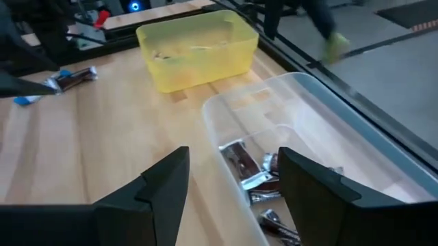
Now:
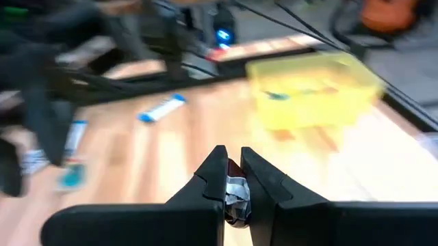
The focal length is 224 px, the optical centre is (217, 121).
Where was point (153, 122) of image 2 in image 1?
[33, 104]
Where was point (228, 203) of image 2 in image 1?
moved
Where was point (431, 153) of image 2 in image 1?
[297, 91]
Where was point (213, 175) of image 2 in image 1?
on the gripper
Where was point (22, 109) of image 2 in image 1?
out of view
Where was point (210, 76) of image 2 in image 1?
[99, 45]
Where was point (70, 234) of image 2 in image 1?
on the gripper
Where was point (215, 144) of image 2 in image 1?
[106, 116]
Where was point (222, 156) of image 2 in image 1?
on the gripper
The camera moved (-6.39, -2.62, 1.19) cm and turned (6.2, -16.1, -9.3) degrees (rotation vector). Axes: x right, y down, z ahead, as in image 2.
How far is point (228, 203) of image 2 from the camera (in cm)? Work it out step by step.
Match in image 1: it moved, so can't triangulate
Depth by eye ≈ 8.6 cm
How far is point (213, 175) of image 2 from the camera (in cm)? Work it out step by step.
Match in image 1: it moves with the camera, so can't triangulate
Depth by eye ≈ 7.5 cm
